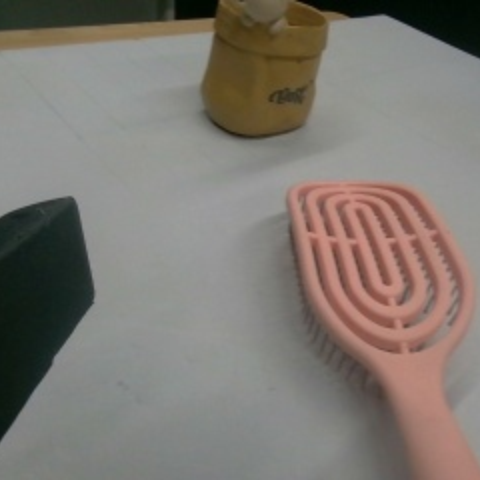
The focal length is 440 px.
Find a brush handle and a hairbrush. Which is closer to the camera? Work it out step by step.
Brush handle: at (441, 457), depth ≈ 13.7 cm
Hairbrush: at (389, 291), depth ≈ 17.9 cm
Depths: 13.7 < 17.9
Closer to the camera: brush handle
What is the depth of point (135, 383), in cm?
16.2
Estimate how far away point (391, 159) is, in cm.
32.8
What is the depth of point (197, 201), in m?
0.250
